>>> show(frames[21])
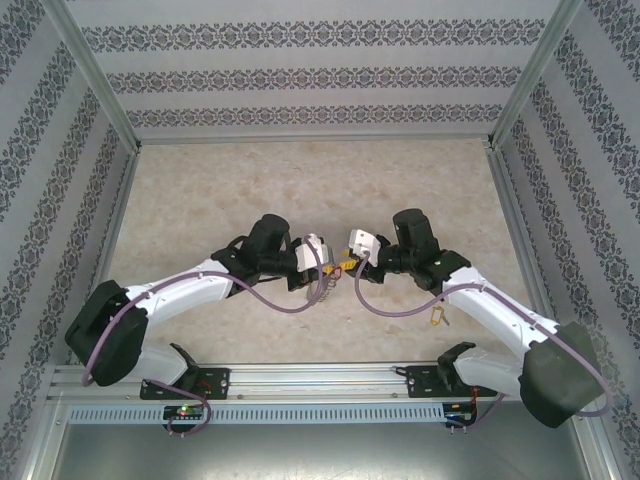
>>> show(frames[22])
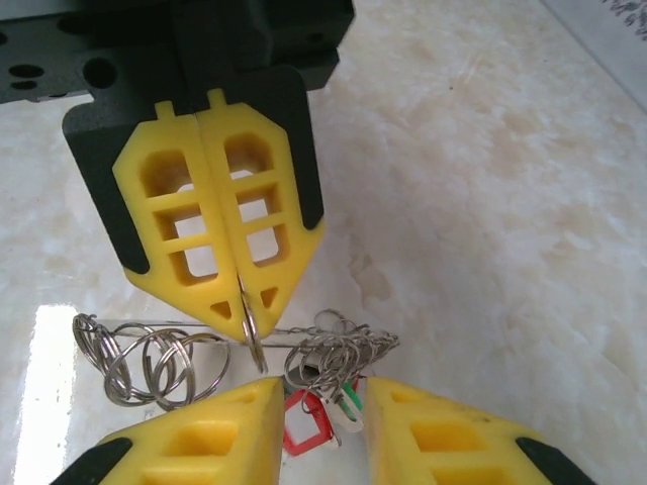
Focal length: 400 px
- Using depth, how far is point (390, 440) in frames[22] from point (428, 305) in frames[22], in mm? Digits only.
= 239
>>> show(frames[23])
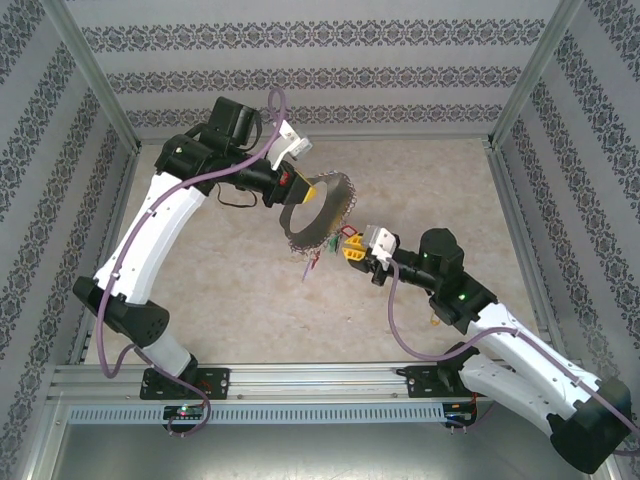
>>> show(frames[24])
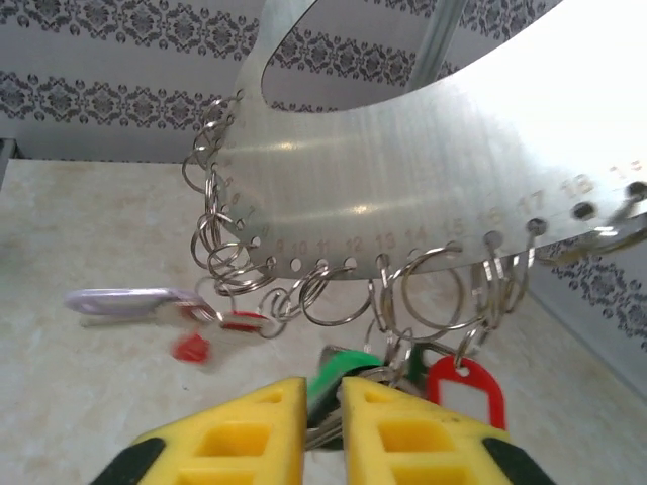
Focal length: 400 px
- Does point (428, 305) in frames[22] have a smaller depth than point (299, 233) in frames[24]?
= No.
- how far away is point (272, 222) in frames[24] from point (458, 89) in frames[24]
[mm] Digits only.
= 66
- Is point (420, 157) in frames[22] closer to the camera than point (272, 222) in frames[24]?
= No.
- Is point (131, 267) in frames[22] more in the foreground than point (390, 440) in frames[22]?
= No.
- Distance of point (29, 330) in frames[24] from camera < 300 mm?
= No.
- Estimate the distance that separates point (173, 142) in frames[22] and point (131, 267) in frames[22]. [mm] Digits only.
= 31
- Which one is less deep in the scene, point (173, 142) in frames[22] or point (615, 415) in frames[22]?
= point (173, 142) in frames[22]
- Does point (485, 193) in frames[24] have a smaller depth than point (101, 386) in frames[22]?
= Yes.
